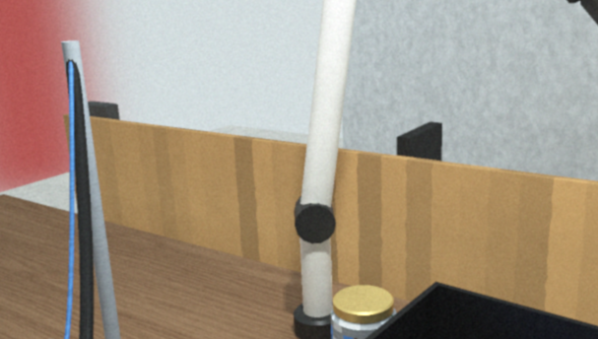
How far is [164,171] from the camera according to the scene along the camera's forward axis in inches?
60.98

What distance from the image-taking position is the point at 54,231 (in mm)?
1340

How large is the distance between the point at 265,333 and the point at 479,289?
1.430ft

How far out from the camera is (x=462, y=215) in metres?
1.112

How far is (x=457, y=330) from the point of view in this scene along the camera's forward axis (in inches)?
29.92

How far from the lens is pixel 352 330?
73.1 cm

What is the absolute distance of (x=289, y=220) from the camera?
1.352 meters

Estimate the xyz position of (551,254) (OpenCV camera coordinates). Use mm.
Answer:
(418, 141, 1035)

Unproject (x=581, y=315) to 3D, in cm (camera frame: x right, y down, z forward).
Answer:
(46.7, 24.2, 103.1)

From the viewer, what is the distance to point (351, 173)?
4.030 ft

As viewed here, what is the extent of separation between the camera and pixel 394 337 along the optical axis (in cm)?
69.1

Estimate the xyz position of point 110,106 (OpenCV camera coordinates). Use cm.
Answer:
(-51.7, -17.2, 175.5)

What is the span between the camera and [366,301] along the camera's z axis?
75.2 cm
